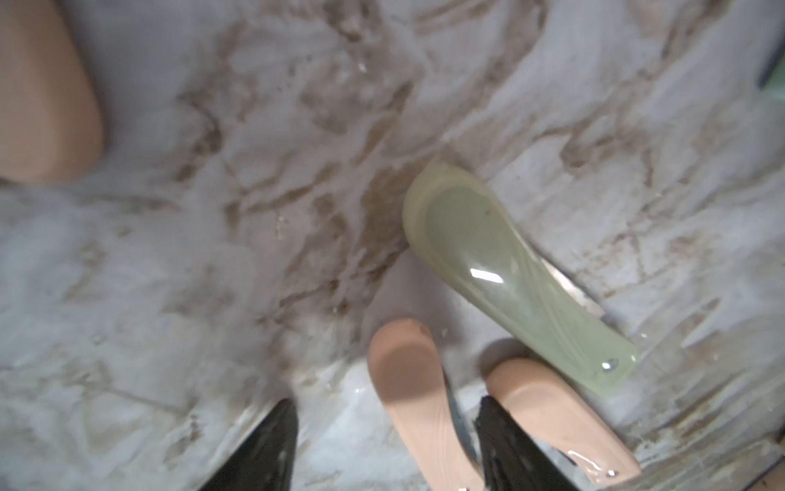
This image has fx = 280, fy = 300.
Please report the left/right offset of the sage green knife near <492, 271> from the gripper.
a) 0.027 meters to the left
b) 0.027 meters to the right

b

